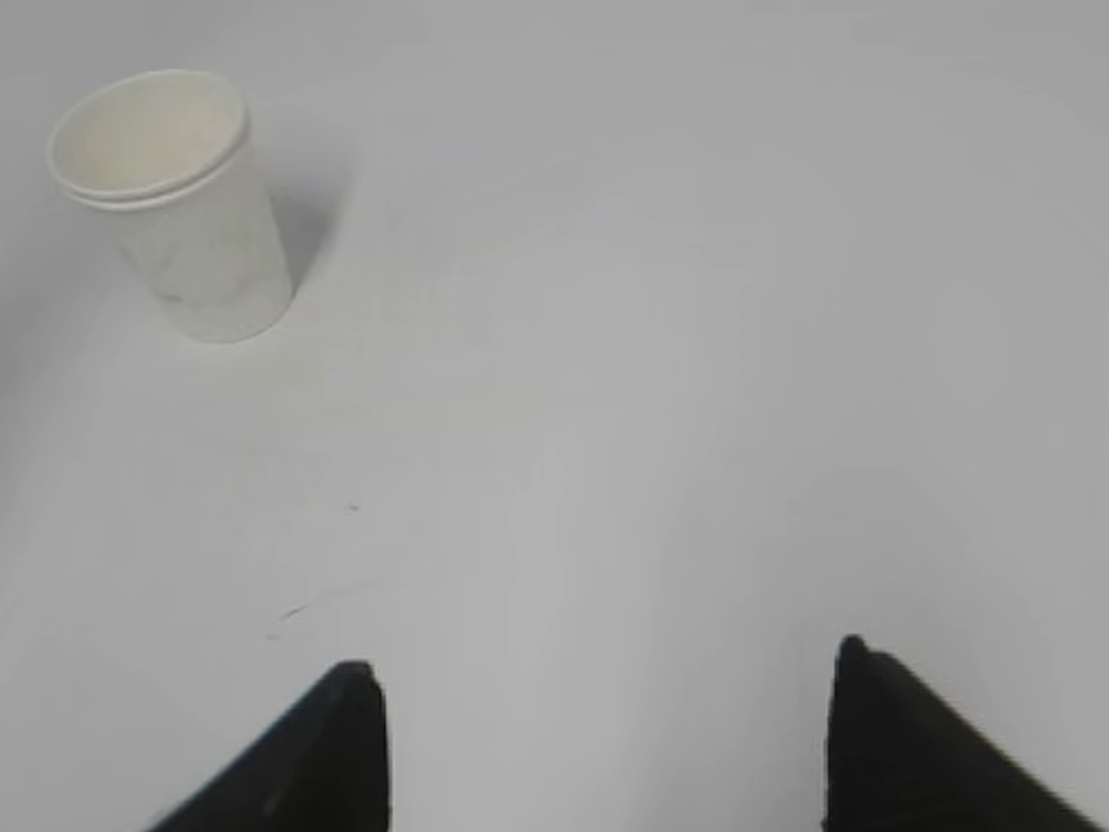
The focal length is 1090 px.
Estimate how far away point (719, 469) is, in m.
0.411
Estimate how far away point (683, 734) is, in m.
0.351
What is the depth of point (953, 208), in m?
0.485
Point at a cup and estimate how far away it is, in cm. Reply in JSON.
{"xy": [177, 201], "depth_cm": 39.7}
